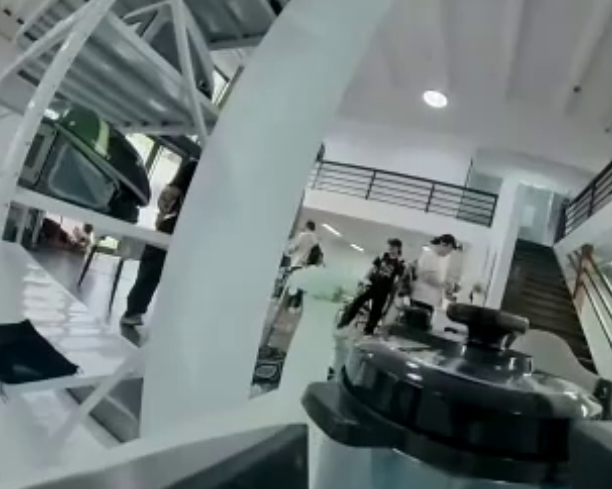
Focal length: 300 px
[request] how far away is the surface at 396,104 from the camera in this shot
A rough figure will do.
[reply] About 22 feet.
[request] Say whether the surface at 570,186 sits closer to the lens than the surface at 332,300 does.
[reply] No.
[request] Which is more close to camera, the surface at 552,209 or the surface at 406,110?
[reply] The surface at 552,209.
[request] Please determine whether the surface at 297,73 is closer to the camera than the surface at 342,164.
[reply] Yes.
